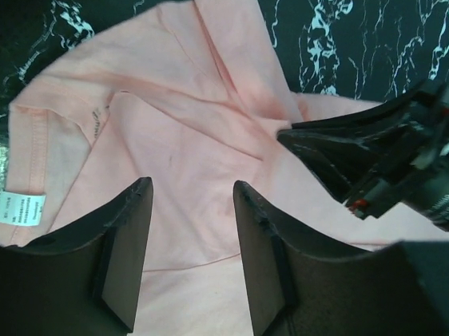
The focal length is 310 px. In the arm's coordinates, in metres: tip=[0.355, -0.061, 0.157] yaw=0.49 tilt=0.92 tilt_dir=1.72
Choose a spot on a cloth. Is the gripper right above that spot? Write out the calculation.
Cloth: pixel (176, 96)
Going straight down, the gripper lands at: (131, 165)
Offset right in the image ≈ 0.044 m
Offset up in the image ≈ 0.064 m
Image right, in the arm's axes = (cos(yaw), sin(yaw)) = (cos(0.49), sin(0.49)) = (0.882, 0.471)
Image up, in the arm's axes = (-sin(yaw), cos(yaw)) = (-0.471, 0.882)
Move = offset right × image right + offset up × image up = 0.044 × (0.882, 0.471) + 0.064 × (-0.471, 0.882) = (0.009, 0.077) m
Goal = tip + move = (0.355, -0.061) + (0.009, 0.077) = (0.364, 0.016) m
Distance to move = √(0.009² + 0.077²) = 0.078 m
Lined up (within 0.02 m)? 0.078 ≥ 0.02, so no
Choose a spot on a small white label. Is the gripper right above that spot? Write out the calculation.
Small white label: pixel (18, 210)
Going straight down, the gripper lands at: (131, 165)
Offset right in the image ≈ -0.089 m
Offset up in the image ≈ -0.035 m
Image right, in the arm's axes = (cos(yaw), sin(yaw)) = (cos(0.49), sin(0.49)) = (0.882, 0.471)
Image up, in the arm's axes = (-sin(yaw), cos(yaw)) = (-0.471, 0.882)
Move = offset right × image right + offset up × image up = -0.089 × (0.882, 0.471) + (-0.035) × (-0.471, 0.882) = (-0.062, -0.073) m
Goal = tip + move = (0.355, -0.061) + (-0.062, -0.073) = (0.293, -0.134) m
Distance to move = √((-0.062)² + (-0.073)²) = 0.096 m
Lined up (within 0.02 m)? 0.096 ≥ 0.02, so no
